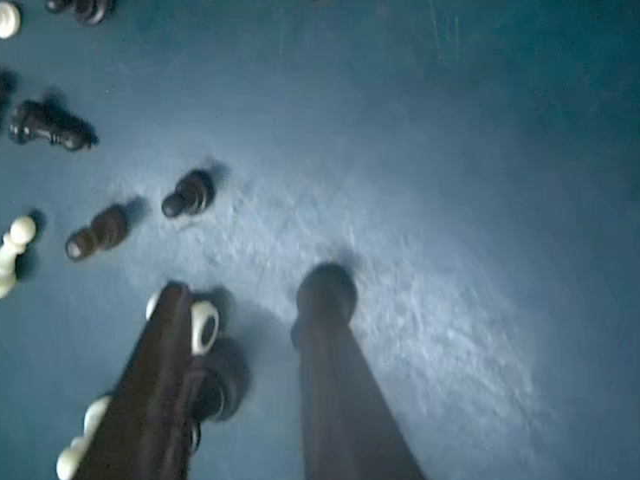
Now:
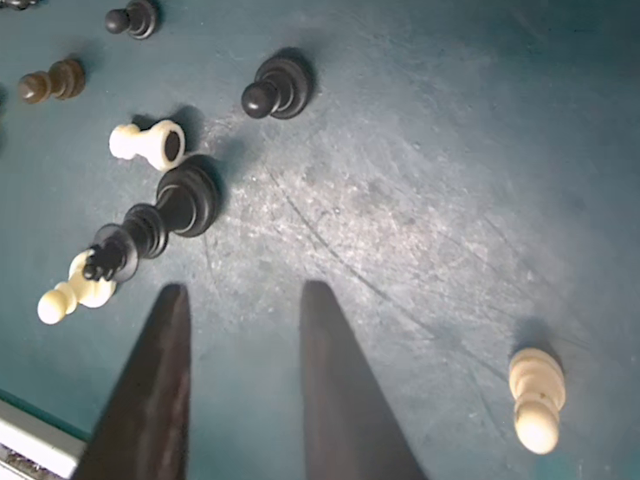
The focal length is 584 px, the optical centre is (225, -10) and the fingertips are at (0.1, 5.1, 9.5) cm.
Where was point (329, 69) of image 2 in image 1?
[369, 293]
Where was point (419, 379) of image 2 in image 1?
out of view
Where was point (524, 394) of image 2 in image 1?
out of view
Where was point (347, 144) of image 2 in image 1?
[379, 370]
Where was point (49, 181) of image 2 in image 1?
[75, 318]
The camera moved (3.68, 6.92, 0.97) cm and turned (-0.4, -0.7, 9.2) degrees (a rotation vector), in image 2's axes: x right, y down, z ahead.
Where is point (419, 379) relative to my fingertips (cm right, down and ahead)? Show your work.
In image 1: out of view, so can't triangulate
Estimated depth ≈ 20.0 cm
Right of the camera ≈ 6.6 cm
Down from the camera ≈ 12.5 cm
From the fingertips = (right, down, depth) - fingertips = (6.6, 12.5, 20.0) - (0.1, 5.1, 9.5) = (6.5, 7.4, 10.5) cm
Would closing now pinch that exact spot? no
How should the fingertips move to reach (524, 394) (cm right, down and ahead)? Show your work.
In image 1: out of view, so can't triangulate
Estimated depth ≈ 17.2 cm
Right of the camera ≈ 8.8 cm
Down from the camera ≈ 11.1 cm
From the fingertips = (right, down, depth) - fingertips = (8.8, 11.1, 17.2) - (0.1, 5.1, 9.5) = (8.7, 6.0, 7.7) cm
Would closing now pinch that exact spot? no
